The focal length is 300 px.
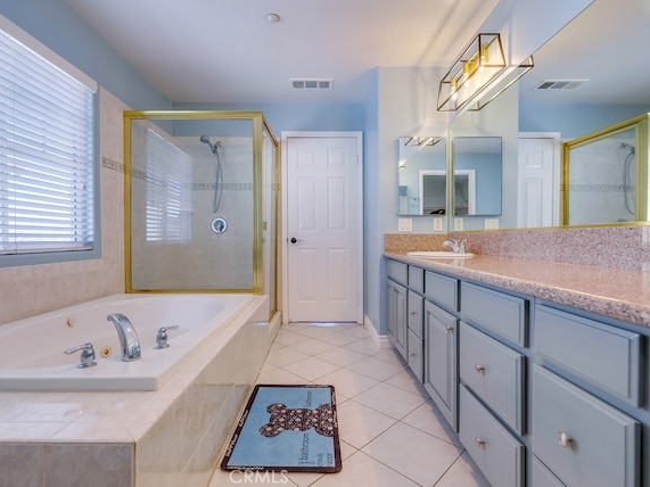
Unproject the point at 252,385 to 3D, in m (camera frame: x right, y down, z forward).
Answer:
(-0.45, 0.86, 1.84)

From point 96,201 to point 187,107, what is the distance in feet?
5.57

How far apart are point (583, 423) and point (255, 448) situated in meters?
1.19

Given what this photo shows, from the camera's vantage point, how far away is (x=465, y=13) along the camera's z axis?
6.33 ft

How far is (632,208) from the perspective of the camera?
1.06 meters

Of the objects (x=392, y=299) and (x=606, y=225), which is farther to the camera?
(x=392, y=299)

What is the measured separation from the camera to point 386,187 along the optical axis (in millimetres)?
2618

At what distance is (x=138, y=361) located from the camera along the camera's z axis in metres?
0.92

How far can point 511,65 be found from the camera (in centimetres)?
175

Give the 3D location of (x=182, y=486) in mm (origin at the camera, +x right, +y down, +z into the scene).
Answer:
(-408, 695, 860)

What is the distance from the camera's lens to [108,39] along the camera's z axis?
6.93 ft

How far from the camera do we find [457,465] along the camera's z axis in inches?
49.4

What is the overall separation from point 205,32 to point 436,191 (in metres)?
2.09

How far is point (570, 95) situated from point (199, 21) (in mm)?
2142

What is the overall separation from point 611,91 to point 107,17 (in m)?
2.69

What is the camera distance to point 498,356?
98cm

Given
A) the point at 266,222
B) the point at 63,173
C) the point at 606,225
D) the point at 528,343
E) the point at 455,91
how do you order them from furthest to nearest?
the point at 266,222 → the point at 455,91 → the point at 63,173 → the point at 606,225 → the point at 528,343

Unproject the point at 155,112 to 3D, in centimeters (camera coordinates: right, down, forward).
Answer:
(-131, -101, 230)

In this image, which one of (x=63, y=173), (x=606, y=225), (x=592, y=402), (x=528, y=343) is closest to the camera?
(x=592, y=402)

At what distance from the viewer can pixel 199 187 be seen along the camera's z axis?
2.85 m

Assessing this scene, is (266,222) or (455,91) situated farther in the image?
(266,222)

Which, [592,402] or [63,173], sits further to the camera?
[63,173]

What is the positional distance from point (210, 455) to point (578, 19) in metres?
2.24
